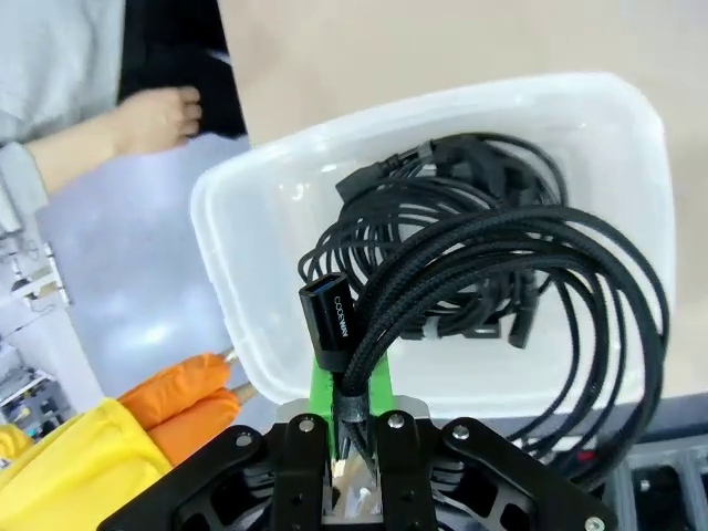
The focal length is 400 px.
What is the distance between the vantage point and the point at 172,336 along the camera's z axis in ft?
6.630

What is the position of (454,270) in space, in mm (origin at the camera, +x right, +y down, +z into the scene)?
(34, -1, 130)

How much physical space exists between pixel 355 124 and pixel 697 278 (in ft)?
1.065

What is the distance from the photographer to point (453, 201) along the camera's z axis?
254mm

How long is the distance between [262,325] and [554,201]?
0.872 feet

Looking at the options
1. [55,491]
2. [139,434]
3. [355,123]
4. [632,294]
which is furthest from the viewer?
[139,434]

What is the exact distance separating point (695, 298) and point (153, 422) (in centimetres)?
136.0

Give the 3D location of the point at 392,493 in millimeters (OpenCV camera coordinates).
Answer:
(9, 49, 79)

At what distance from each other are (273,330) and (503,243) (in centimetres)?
26.8

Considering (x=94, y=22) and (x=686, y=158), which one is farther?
(x=94, y=22)

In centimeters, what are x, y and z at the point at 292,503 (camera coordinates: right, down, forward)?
(-1.3, 5.0, 7.7)

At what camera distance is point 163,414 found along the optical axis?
116.5cm

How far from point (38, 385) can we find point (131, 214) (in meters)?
2.803

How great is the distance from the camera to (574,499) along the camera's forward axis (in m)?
0.071

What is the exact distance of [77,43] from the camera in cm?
35.7

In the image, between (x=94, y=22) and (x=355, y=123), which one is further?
(x=94, y=22)

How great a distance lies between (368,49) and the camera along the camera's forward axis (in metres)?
0.313

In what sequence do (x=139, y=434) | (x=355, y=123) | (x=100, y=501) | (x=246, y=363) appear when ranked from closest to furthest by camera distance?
(x=355, y=123) → (x=246, y=363) → (x=100, y=501) → (x=139, y=434)

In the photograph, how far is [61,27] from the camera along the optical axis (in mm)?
325

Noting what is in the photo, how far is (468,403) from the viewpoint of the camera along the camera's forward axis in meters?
0.262

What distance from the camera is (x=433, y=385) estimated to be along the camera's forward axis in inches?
11.73

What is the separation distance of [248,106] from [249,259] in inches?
6.34
